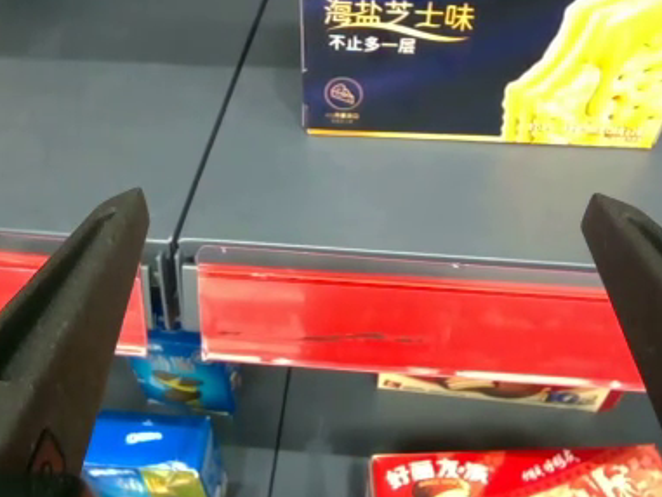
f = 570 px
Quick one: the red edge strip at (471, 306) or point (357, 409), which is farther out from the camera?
Point (357, 409) is deeper.
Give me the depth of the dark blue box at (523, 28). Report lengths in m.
Somewhere near 0.227 m.
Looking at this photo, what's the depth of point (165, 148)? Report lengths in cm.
Close to 26.7 cm.
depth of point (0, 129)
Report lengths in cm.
I'd estimate 27.5 cm.
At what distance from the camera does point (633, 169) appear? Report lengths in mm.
Somewhere near 255 mm.
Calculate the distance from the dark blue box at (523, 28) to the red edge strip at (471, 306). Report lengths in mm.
Close to 115 mm.
